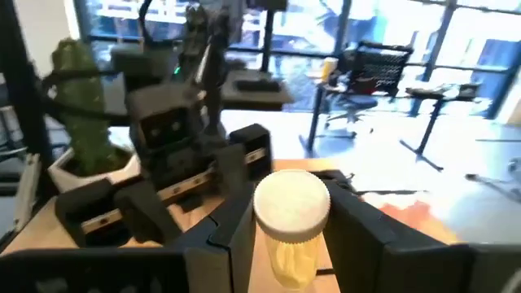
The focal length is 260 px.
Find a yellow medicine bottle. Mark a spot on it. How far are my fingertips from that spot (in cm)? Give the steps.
Where the fingertips would meet: at (291, 191), depth ~ 10.9 cm
Yellow medicine bottle: at (291, 203), depth ~ 9.0 cm
Forward = object depth - fingertip depth = 9.0 - 10.9 = -1.9 cm
Right of the fingertips ~ -0.2 cm
Down from the fingertips ~ 0.1 cm
Distance = sqrt(forward**2 + right**2 + down**2) = sqrt((-1.9)**2 + (-0.2)**2 + 0.1**2) = 1.9 cm
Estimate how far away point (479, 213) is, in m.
2.134
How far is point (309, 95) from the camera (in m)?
3.804
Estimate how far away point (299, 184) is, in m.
0.096
